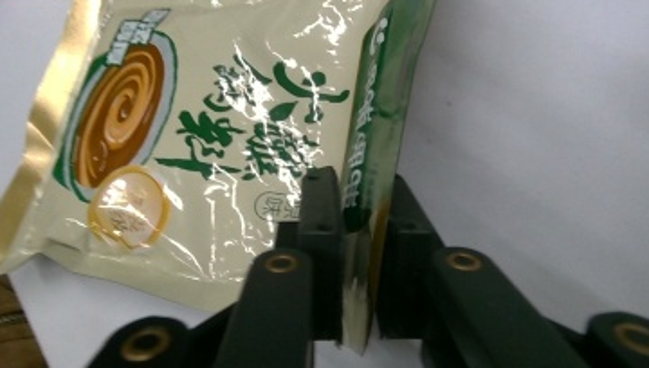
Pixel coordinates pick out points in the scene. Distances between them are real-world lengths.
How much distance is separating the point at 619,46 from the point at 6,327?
0.272 metres

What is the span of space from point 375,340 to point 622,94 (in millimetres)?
92

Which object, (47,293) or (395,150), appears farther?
(47,293)

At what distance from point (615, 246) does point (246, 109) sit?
10.9cm

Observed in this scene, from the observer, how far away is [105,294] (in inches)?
5.35

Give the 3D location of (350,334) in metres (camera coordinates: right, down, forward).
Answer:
(0.006, 0.037, 0.098)

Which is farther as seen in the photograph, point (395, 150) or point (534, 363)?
point (395, 150)

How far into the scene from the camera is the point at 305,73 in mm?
134

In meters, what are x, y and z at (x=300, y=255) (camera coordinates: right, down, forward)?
(-0.004, 0.013, 0.071)

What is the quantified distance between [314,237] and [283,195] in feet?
0.165

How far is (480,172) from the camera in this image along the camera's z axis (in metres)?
0.109

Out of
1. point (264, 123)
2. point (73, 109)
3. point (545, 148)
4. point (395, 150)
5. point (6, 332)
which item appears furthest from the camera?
point (6, 332)

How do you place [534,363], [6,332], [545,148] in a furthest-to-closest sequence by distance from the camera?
[6,332] > [545,148] > [534,363]

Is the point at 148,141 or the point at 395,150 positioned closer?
the point at 395,150

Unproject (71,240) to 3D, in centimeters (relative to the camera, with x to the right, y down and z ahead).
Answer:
(-8.5, 1.9, 12.8)

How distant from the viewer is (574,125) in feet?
0.346

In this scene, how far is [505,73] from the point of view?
0.116 metres

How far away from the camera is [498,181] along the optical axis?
0.107m

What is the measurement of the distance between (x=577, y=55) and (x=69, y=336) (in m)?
0.186

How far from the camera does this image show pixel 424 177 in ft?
0.373

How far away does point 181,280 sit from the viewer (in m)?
0.126

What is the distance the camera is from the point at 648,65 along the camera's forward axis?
4.11 inches
